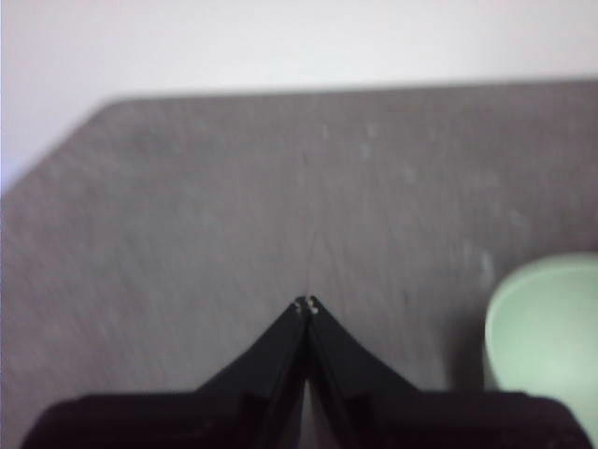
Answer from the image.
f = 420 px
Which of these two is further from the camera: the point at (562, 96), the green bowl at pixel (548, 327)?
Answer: The point at (562, 96).
